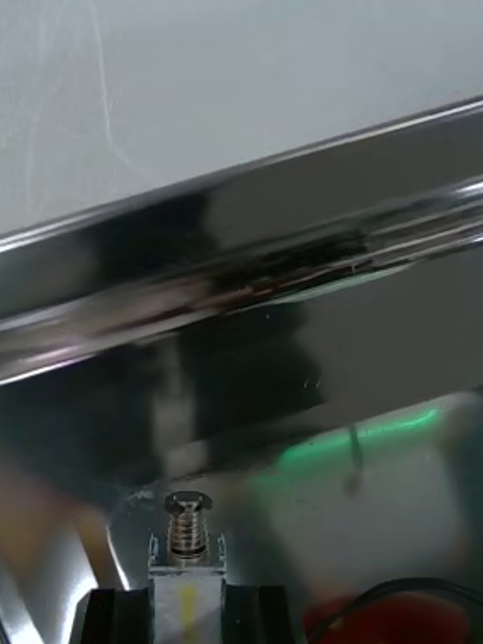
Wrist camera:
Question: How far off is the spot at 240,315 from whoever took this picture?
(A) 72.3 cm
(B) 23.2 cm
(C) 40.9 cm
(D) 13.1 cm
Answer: D

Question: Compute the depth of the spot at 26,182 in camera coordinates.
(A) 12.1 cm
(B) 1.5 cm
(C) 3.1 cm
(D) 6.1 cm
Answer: A

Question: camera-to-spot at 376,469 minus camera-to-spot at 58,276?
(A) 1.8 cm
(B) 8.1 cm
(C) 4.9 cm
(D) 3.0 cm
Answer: C

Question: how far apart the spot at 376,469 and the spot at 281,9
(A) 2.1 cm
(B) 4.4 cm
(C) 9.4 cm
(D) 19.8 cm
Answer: C

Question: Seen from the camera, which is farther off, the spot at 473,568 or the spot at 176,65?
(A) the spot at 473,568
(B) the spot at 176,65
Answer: A

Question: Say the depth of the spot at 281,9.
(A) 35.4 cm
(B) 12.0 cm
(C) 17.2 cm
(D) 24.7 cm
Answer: B

